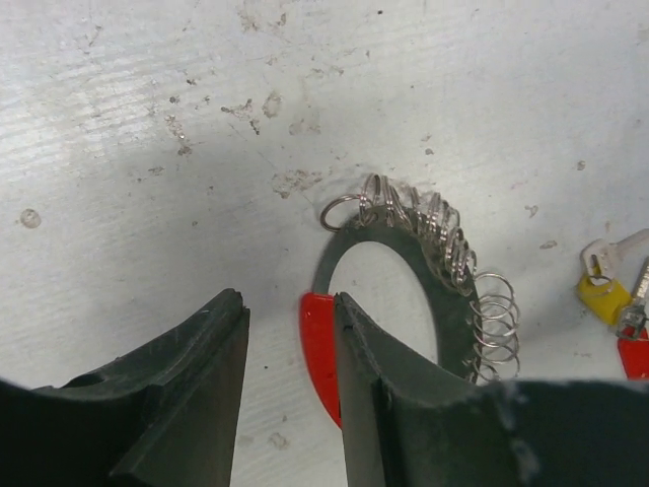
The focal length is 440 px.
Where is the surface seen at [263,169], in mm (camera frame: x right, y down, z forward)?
(-25, -30, 180)

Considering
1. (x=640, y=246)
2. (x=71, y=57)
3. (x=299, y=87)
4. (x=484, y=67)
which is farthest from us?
(x=640, y=246)

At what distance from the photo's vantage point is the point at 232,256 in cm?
18.2

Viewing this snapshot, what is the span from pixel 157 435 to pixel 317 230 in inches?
5.38

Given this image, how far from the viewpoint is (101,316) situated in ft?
0.553

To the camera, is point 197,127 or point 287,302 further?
point 287,302

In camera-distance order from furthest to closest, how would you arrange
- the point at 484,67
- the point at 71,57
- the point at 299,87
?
the point at 484,67, the point at 299,87, the point at 71,57

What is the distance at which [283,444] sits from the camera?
21.0 cm

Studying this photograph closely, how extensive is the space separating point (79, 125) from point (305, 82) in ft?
0.287

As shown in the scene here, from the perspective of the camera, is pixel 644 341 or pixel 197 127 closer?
pixel 197 127

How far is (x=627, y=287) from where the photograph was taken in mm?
272

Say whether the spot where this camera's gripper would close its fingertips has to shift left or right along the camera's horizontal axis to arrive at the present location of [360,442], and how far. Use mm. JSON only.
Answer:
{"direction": "right", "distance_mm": 19}

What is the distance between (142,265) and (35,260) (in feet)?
0.123

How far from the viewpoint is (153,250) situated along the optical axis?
0.171 meters

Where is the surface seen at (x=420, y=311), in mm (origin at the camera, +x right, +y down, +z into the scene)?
(48, 34, 222)

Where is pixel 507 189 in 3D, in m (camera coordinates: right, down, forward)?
(0.092, -0.027, 0.225)

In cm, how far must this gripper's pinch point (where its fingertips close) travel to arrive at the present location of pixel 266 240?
4.4

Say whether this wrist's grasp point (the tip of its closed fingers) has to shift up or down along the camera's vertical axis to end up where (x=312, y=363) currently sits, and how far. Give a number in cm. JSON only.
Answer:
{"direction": "down", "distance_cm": 3.7}

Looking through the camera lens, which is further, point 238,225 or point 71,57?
point 238,225

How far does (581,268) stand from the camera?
255mm

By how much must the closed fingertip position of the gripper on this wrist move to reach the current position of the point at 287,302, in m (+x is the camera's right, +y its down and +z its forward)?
(-0.004, 0.008, 0.047)

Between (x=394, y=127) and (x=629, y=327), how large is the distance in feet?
0.664

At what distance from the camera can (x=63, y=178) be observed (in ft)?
0.507

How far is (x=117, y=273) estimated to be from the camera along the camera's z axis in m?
0.167

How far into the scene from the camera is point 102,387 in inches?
2.60

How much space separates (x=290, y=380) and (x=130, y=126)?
12.9 cm
